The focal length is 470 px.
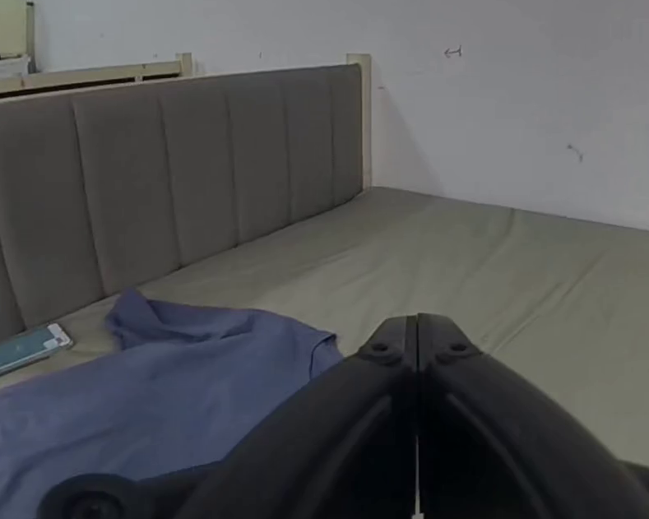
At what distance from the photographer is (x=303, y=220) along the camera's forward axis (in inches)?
45.54

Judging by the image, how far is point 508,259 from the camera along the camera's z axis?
866 mm

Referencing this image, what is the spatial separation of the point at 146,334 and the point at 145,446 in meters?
0.215

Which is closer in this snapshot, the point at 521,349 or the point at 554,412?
the point at 554,412

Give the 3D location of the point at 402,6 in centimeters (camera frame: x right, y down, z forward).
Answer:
(19.5, -66.8, 109.7)

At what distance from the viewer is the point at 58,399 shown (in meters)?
0.548

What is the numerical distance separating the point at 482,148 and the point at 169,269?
79.8 cm

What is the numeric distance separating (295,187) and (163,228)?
36.0 centimetres

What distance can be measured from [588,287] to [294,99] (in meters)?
0.735

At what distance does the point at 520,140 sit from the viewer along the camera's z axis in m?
1.044

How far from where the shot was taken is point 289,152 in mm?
1056

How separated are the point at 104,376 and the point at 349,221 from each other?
2.173 feet

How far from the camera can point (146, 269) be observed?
85.1 cm

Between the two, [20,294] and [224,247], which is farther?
[224,247]

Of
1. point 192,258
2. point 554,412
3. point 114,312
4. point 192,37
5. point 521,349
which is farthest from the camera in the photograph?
point 192,37

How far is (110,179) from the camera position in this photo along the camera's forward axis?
74.4 centimetres

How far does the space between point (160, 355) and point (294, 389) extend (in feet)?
0.630

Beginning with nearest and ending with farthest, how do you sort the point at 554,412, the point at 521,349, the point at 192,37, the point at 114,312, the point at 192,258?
the point at 554,412 < the point at 521,349 < the point at 114,312 < the point at 192,258 < the point at 192,37

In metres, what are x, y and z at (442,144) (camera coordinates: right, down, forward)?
(0.314, -0.302, 1.185)

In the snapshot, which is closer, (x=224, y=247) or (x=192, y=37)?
(x=224, y=247)

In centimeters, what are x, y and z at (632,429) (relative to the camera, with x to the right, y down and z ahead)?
(33.4, 22.1, 44.7)

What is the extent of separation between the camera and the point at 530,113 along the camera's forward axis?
998 mm

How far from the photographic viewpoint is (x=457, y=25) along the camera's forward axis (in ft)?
3.361
